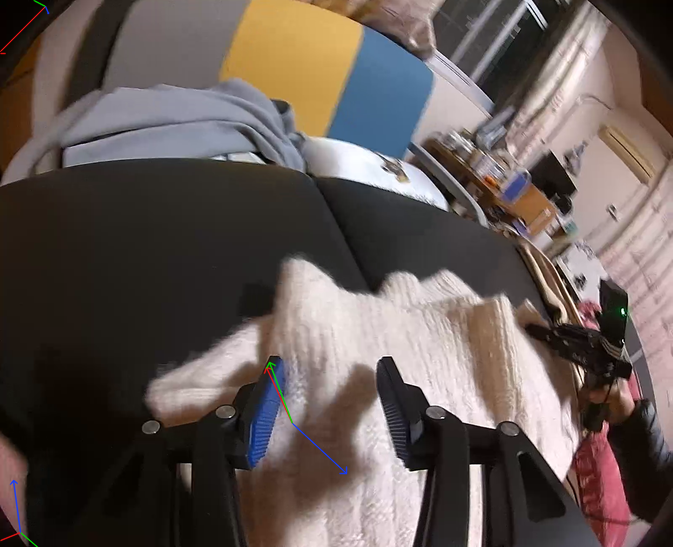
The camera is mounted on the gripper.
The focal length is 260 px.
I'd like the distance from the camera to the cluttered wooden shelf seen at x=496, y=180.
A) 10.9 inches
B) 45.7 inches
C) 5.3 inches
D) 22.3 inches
B) 45.7 inches
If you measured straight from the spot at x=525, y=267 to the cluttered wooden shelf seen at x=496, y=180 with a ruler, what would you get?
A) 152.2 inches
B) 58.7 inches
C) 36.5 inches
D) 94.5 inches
C) 36.5 inches
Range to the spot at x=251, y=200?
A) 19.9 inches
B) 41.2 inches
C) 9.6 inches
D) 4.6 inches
C) 9.6 inches
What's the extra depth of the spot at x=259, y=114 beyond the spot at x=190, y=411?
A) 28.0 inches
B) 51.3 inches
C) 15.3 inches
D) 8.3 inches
C) 15.3 inches
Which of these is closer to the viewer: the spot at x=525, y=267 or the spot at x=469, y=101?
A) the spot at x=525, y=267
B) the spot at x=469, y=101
A) the spot at x=525, y=267
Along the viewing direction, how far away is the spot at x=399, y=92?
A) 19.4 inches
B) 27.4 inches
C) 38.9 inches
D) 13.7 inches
B) 27.4 inches
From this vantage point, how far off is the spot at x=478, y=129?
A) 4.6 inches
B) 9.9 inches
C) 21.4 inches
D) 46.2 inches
D) 46.2 inches
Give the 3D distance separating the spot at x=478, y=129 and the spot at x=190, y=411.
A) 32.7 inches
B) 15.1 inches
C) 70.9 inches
C) 70.9 inches
